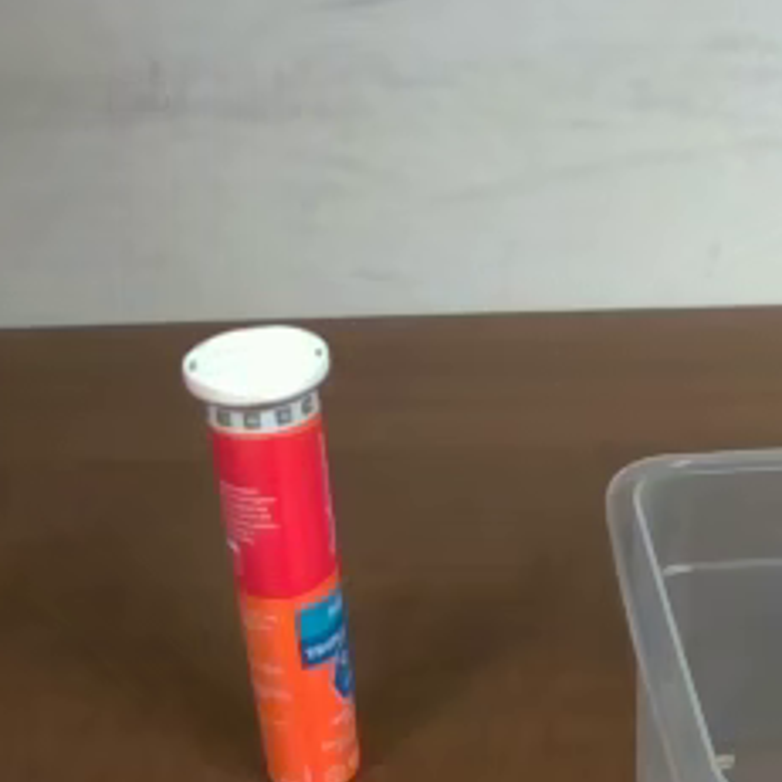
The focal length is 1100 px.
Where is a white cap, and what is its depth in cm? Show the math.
Location: (252, 367)
Opposite edges: (184, 365), (326, 365)
Size in the image = 326 - 184 = 142 px
True size ≈ 3.4 cm
Distance = focal length * true size / size in the image = 1100 * 3.4 / 142 = 26.3 cm
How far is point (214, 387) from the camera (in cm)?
25.7
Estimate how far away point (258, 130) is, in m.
0.579
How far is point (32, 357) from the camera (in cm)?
58.5
